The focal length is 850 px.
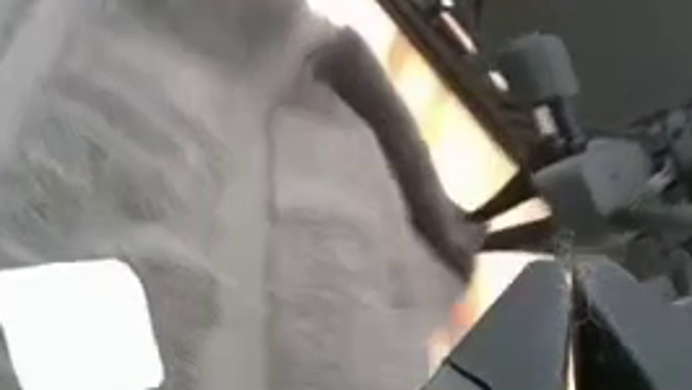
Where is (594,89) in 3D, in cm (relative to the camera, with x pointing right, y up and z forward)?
(47.0, 19.9, 153.5)

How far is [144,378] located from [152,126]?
0.405ft

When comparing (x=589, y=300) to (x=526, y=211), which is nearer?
(x=589, y=300)

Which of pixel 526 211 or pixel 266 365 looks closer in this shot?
pixel 266 365

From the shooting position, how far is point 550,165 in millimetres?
449

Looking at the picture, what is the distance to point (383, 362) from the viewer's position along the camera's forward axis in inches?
15.97

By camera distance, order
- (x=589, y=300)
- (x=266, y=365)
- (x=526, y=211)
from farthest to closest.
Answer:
(x=526, y=211) → (x=266, y=365) → (x=589, y=300)

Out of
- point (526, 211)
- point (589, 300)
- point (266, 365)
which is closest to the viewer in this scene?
point (589, 300)

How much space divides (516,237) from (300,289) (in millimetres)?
152

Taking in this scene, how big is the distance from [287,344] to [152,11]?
17.9 centimetres

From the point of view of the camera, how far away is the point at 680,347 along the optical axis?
0.247 ft

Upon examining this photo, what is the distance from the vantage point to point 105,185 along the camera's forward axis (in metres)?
0.331

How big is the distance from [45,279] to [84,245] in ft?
0.076

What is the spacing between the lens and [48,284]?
0.285 meters

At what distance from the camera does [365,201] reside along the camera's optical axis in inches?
19.03

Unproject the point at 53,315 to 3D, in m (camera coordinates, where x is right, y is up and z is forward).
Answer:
(-0.087, -0.036, 0.279)

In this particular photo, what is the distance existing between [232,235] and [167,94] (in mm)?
74

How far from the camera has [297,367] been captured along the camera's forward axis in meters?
0.356

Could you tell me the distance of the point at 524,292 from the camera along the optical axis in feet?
0.298

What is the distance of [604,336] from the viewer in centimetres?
8.3

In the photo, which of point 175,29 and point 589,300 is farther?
point 175,29

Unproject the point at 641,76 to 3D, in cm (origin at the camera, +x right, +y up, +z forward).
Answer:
(55.2, 22.1, 150.3)

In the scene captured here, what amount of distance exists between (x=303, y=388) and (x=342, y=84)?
0.227 meters
